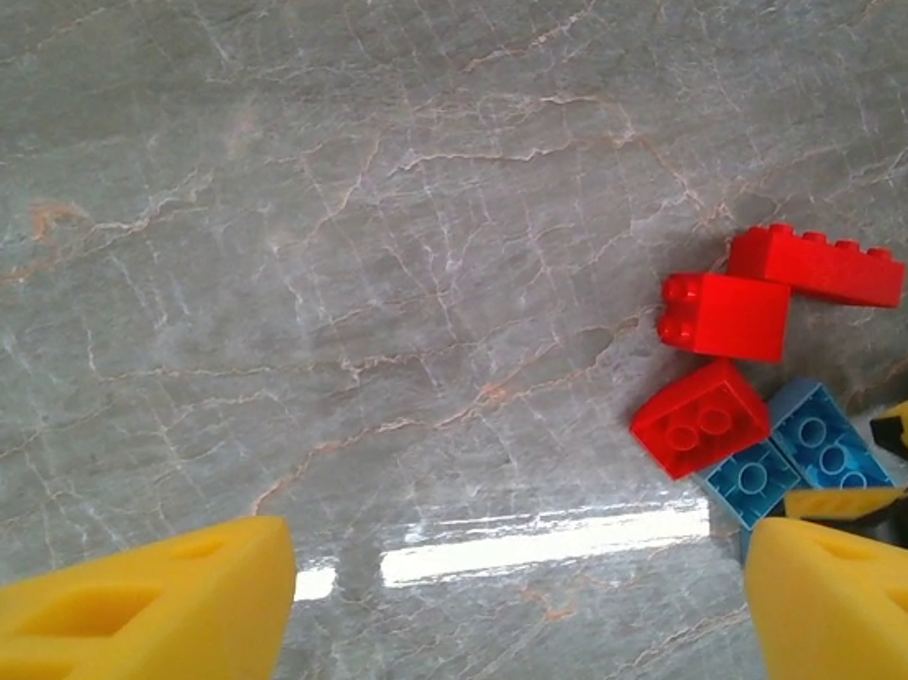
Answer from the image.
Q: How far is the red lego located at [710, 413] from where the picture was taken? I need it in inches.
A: 10.5 inches
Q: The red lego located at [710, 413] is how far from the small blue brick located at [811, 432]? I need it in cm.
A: 5.1 centimetres
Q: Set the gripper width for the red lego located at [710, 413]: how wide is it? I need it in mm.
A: 36 millimetres
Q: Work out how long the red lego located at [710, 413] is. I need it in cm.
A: 5.0 centimetres
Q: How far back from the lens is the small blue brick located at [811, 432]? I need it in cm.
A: 27.9 centimetres
